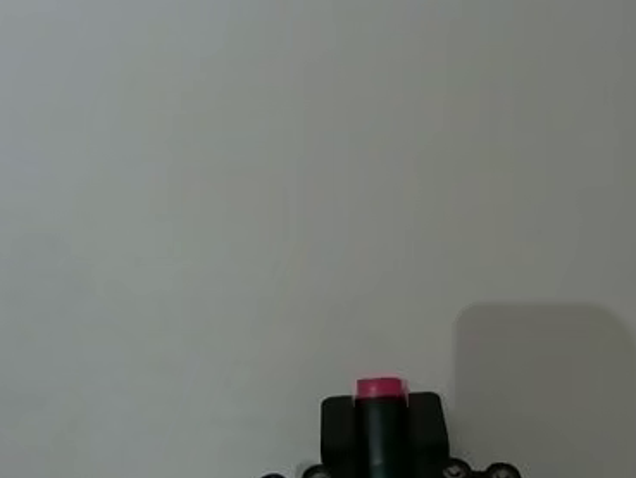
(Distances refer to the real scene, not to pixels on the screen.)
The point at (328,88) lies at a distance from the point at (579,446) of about 13.0 centimetres.
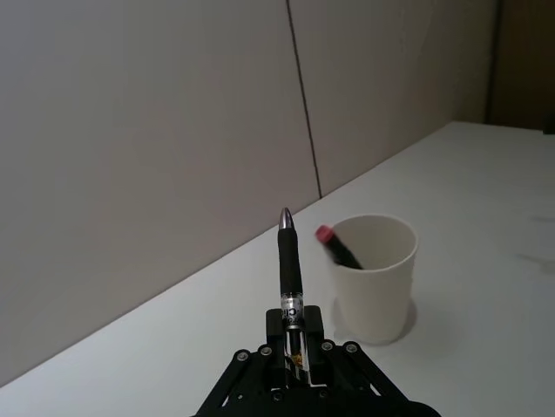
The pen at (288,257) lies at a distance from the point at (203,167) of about 31.0 centimetres.
